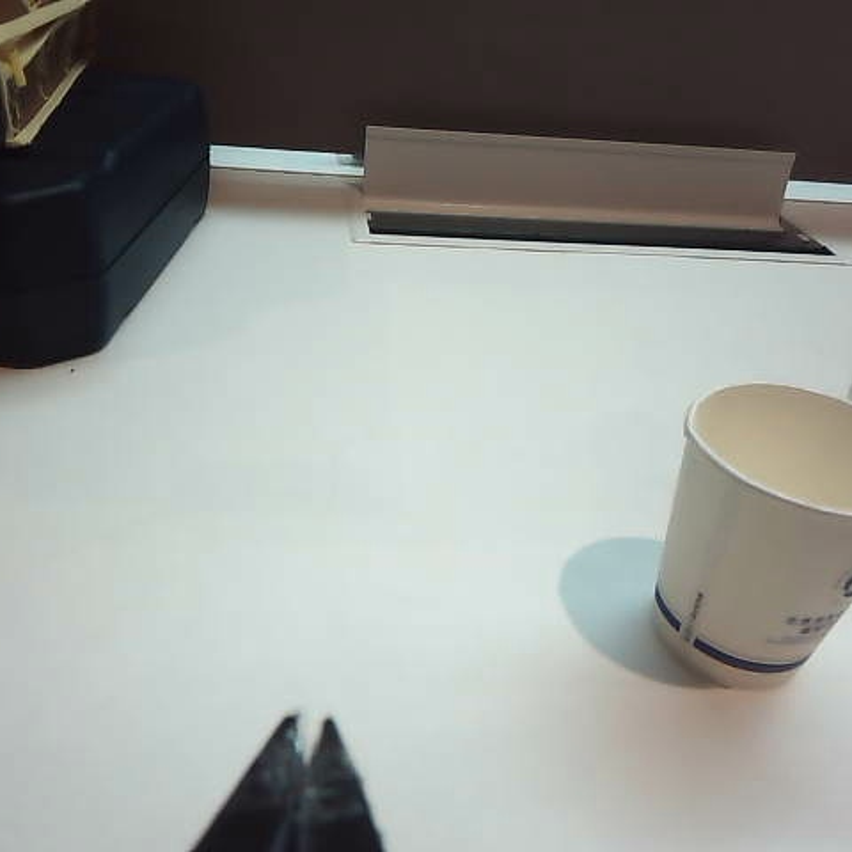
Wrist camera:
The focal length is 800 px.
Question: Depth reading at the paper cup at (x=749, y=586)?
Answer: 9.8 inches.

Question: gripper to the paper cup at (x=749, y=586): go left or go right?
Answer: Pretty sure it's right.

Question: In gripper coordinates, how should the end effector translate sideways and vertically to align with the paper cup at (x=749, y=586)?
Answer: It's 4.7 inches right and 3.3 inches down.

